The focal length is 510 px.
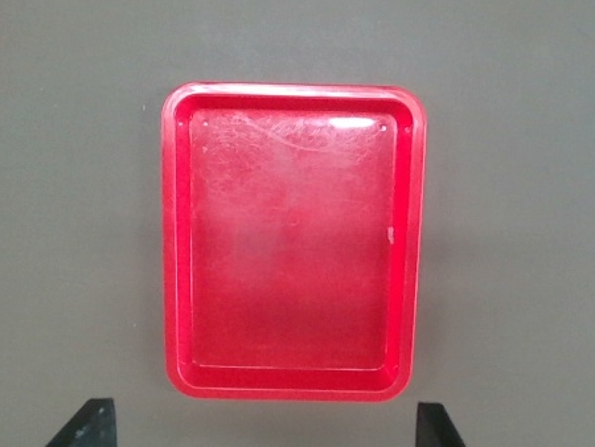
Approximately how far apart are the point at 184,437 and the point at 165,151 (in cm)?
33.2

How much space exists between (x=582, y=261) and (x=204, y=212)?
421mm

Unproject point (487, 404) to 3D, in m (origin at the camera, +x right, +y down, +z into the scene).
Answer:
(0.220, 0.210, 0.586)

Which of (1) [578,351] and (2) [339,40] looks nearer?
(2) [339,40]

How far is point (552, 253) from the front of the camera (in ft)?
1.837

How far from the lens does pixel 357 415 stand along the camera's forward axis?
0.591m

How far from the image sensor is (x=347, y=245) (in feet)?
1.838

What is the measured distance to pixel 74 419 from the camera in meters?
0.134

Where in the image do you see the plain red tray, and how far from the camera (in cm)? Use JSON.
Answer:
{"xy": [290, 250], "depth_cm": 56.1}

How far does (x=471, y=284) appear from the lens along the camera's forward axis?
566mm

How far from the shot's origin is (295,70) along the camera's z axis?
0.535 meters

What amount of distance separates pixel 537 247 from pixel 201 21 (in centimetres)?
43.4

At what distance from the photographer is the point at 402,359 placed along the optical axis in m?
0.557

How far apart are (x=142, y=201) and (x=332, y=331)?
0.254 m

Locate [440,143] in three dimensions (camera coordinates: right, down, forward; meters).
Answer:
(0.153, -0.085, 0.544)

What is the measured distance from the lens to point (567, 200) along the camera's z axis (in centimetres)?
55.1

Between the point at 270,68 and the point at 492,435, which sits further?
the point at 492,435
